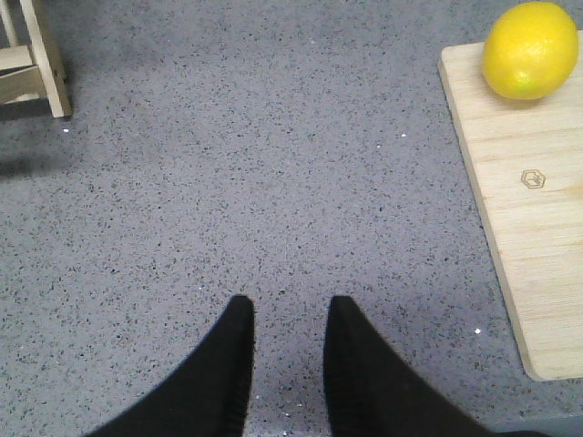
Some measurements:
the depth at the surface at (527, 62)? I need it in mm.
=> Somewhere near 322 mm.
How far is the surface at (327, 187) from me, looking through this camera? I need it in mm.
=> It's about 374 mm away.
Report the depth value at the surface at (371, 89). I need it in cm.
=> About 41.0 cm from the camera.
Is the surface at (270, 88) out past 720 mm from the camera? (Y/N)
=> N.
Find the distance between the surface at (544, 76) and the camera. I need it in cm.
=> Depth: 31.9 cm.
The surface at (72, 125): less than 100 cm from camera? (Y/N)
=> Y.
